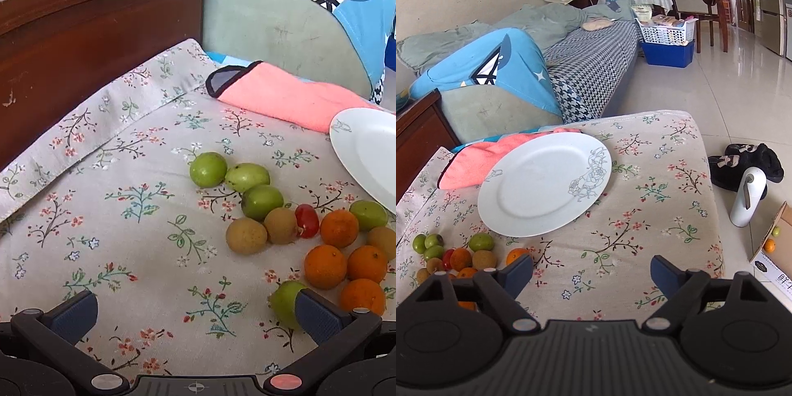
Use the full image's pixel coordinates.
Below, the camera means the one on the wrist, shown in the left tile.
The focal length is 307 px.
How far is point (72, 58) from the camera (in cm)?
27.5
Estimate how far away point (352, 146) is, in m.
0.301
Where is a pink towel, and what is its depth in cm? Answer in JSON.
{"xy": [295, 98], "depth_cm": 34.2}
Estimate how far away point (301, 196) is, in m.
0.265
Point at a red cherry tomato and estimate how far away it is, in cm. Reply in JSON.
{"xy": [307, 220], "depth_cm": 22.8}
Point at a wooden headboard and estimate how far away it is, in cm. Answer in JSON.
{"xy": [32, 58], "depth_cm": 23.4}
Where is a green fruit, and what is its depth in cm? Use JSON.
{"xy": [285, 298], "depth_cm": 18.1}
